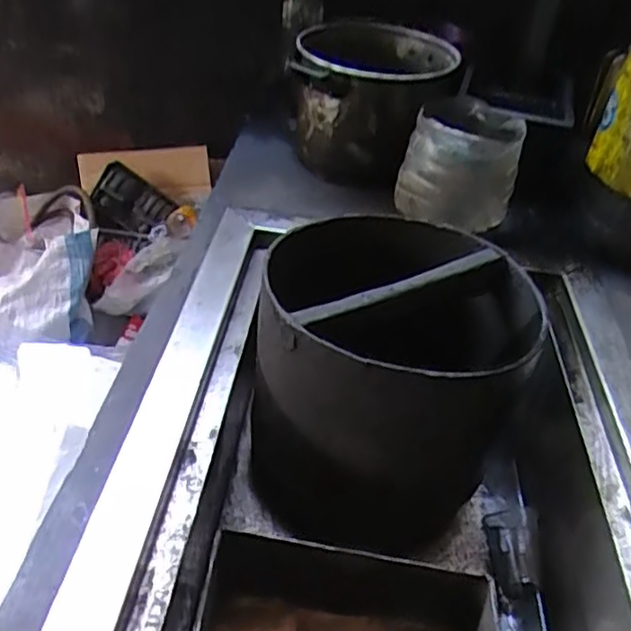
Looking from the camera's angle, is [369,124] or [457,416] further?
[369,124]

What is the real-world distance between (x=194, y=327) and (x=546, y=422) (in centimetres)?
47.0

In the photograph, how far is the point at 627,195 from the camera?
852 millimetres

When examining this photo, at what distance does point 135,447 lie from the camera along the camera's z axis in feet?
2.530

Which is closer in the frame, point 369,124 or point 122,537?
point 122,537

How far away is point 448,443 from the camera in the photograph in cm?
65.3

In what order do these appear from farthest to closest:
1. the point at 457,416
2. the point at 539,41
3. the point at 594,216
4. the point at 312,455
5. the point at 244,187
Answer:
the point at 539,41 → the point at 244,187 → the point at 594,216 → the point at 312,455 → the point at 457,416

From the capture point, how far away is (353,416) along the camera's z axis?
25.23 inches

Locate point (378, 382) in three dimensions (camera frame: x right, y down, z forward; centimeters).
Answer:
(5.8, 6.1, 59.3)

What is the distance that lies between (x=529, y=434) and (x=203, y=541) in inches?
17.38

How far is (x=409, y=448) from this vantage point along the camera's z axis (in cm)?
64.0

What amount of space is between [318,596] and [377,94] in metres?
0.643

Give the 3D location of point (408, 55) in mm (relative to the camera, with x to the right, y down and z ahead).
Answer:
(155, -434, 1085)

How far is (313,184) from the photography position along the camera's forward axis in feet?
3.523

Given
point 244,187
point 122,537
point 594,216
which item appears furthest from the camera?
point 244,187

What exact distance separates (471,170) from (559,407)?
1.098ft

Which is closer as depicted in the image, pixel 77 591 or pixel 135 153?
pixel 77 591

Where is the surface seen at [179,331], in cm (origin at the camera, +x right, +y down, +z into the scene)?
(-15.3, 1.8, 73.0)

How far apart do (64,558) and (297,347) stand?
268 mm

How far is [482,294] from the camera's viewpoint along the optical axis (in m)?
0.734

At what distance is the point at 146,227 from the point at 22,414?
1.562 ft

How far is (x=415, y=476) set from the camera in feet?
2.230

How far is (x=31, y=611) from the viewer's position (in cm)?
47.0
